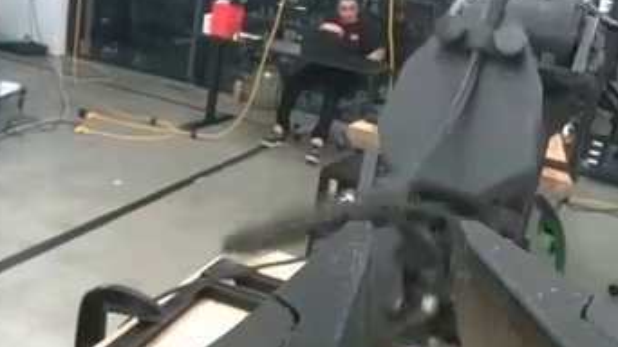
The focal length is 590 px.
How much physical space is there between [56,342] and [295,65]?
3.287 metres

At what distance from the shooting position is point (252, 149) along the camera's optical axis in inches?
188.63

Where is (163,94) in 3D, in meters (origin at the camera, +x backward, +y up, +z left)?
(-5.697, 0.755, 1.366)

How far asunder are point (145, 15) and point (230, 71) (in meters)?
1.043

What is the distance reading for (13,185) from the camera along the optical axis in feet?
11.215

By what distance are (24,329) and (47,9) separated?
13.674 feet

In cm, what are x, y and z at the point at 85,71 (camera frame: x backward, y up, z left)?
(-593.8, 101.3, 217.5)

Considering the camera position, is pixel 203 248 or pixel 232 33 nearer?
pixel 203 248

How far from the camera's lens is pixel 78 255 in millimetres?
2750

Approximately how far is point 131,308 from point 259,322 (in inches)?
27.53

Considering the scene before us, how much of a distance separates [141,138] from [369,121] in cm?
277.8

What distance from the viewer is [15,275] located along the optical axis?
2.517 meters

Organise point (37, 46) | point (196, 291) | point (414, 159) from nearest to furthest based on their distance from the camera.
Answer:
1. point (414, 159)
2. point (196, 291)
3. point (37, 46)

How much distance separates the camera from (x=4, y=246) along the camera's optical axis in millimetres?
2734

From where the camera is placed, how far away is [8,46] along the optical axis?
217.37 inches

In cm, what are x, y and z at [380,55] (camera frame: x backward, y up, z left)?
(-460.3, 94.6, -57.6)

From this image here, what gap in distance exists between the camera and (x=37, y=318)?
2.260 metres

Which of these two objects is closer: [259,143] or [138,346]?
[138,346]

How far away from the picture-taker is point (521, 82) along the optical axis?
0.265 meters

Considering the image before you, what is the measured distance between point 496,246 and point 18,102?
4986 millimetres

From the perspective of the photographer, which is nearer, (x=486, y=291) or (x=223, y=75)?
(x=486, y=291)

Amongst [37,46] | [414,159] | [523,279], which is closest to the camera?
[523,279]

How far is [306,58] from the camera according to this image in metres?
4.683
